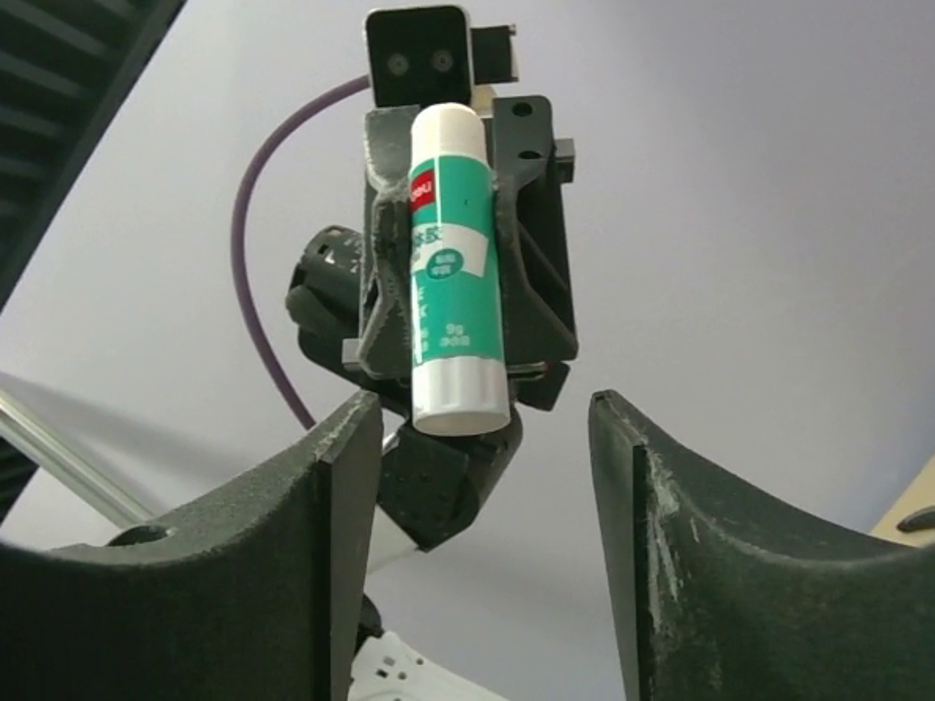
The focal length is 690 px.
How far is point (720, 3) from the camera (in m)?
0.67
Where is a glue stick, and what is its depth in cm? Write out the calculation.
Pixel: (458, 374)
Edges: (411, 272), (496, 267)
Span in pixels = sqrt((496 - 411)^2 + (272 - 267)^2) = 85 px
Physical span: about 1.8 cm
Depth = focal length * physical span / span in pixels = 690 * 1.8 / 85 = 14.6 cm
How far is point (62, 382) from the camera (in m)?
0.83
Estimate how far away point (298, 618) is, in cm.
8.3
